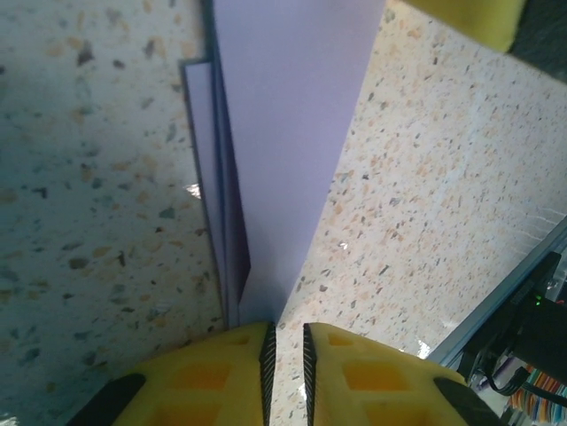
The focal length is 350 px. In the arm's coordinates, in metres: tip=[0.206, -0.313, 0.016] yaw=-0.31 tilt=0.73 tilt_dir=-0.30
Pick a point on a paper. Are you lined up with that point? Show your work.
Paper: pixel (292, 133)
Spot straight below the gripper: (273, 326)
Offset right in the image ≈ 0.006 m
Offset up in the image ≈ 0.053 m
Image right, in the arm's axes = (cos(yaw), sin(yaw)) = (cos(-0.31), sin(-0.31)) = (0.952, -0.305)
Image up, in the arm's axes = (-sin(yaw), cos(yaw)) = (0.305, 0.952)
Move = offset right × image right + offset up × image up = 0.006 × (0.952, -0.305) + 0.053 × (0.305, 0.952) = (0.022, 0.049) m
New position = tip + move = (0.206, -0.313) + (0.022, 0.049) = (0.228, -0.264) m
Distance to move = √(0.022² + 0.049²) = 0.054 m
Lined up (within 0.02 m)? 0.054 ≥ 0.02, so no
